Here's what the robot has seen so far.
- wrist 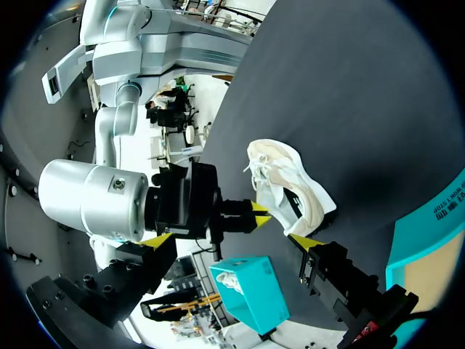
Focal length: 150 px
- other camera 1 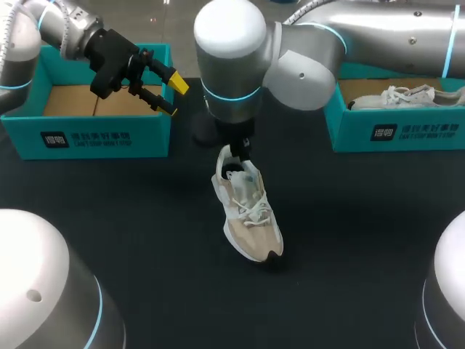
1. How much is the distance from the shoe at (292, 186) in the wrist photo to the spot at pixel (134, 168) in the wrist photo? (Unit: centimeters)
378.5 cm
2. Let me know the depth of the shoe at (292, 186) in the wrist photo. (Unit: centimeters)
27.4 cm
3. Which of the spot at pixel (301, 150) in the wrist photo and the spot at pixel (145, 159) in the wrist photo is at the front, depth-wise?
the spot at pixel (301, 150) in the wrist photo
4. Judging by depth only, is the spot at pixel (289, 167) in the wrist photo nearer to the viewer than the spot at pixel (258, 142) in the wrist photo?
yes
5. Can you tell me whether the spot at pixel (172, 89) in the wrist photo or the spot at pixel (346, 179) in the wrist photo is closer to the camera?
the spot at pixel (346, 179) in the wrist photo
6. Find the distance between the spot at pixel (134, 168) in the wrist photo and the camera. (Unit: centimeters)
316.7 cm
